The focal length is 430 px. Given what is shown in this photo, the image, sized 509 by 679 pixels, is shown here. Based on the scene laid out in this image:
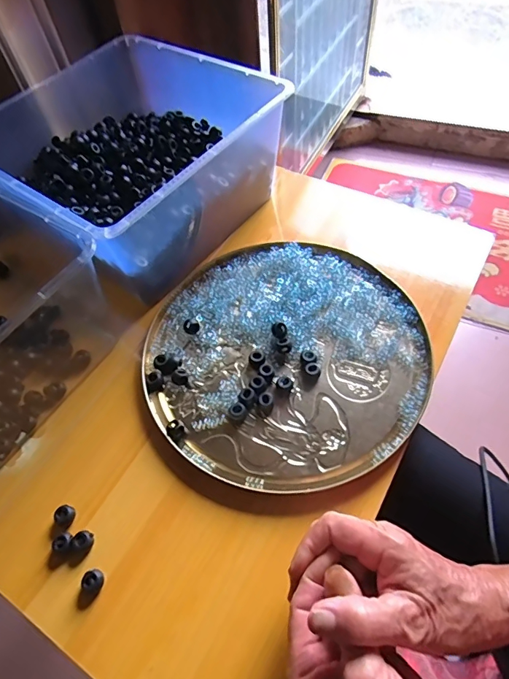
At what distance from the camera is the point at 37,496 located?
404 mm

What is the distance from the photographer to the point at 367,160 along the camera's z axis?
56.59 inches

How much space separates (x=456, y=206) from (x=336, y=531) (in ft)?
4.016

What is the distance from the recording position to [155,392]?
1.463ft

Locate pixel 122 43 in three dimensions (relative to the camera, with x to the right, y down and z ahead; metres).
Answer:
(-0.186, -0.415, 0.603)

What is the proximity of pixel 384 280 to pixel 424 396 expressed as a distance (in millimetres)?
143

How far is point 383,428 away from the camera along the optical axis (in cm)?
41.2

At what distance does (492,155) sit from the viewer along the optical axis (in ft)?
4.494

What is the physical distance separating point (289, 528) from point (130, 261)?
11.94 inches

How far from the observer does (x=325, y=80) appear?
47.01 inches

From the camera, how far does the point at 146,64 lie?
2.027 ft

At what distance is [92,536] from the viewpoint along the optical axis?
37.3 centimetres

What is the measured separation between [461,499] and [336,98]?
49.55 inches

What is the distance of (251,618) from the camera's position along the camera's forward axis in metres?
0.344

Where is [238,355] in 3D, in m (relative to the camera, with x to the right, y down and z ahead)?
(-0.017, 0.017, 0.465)

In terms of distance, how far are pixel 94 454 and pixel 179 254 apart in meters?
0.233

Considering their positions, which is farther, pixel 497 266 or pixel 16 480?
pixel 497 266

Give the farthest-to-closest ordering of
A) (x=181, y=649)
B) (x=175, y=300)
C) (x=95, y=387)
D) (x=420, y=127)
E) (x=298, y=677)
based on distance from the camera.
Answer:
(x=420, y=127)
(x=175, y=300)
(x=95, y=387)
(x=181, y=649)
(x=298, y=677)

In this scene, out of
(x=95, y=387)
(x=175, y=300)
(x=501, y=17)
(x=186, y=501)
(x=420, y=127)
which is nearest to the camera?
(x=186, y=501)

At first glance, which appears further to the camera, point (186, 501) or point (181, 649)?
point (186, 501)

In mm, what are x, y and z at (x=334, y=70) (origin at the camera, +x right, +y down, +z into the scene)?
(225, -756, 1208)

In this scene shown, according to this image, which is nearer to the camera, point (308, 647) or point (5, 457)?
point (308, 647)

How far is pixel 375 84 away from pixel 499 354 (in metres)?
1.309
